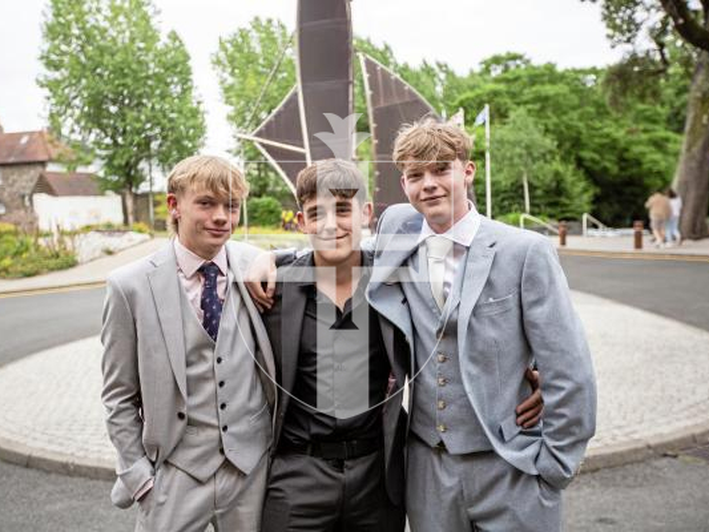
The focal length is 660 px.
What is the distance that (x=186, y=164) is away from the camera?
2.28 metres

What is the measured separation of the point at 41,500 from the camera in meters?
4.24

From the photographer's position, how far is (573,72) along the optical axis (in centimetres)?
4054

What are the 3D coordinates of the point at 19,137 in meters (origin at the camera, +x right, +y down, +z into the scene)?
(-29.08, -11.14, 56.68)

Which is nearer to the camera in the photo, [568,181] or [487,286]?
[487,286]

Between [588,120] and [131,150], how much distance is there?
29.6 metres

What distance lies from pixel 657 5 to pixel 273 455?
2336 centimetres

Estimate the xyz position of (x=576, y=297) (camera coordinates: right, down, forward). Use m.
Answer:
(4.03, 0.57, 12.07)

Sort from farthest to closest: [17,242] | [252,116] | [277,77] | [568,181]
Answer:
[568,181] > [17,242] > [277,77] > [252,116]

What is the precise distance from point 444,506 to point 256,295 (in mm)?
952

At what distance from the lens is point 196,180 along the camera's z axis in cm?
222

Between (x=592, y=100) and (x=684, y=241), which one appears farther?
(x=592, y=100)

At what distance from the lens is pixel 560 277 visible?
7.01 ft

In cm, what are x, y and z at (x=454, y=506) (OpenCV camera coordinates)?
(33, 80, 220)

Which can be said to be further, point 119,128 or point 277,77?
point 119,128

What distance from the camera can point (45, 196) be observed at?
157ft

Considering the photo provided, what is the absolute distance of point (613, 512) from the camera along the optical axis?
3.95 metres

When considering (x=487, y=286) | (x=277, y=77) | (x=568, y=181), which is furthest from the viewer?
(x=568, y=181)

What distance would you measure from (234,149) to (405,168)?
649mm

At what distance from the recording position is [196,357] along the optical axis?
7.66ft

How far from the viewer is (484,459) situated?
218cm

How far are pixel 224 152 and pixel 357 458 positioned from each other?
1164 millimetres

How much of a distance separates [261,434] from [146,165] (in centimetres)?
393
